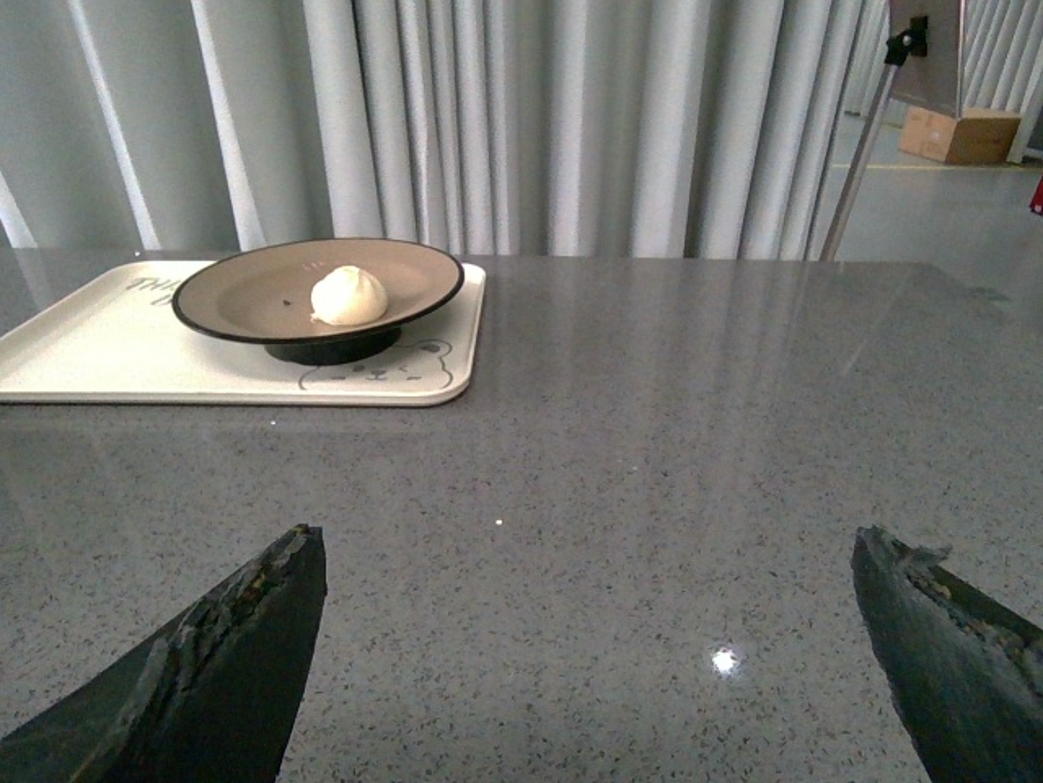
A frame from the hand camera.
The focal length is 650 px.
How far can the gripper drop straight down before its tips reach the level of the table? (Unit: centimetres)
16.3 centimetres
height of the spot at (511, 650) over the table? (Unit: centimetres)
0.0 centimetres
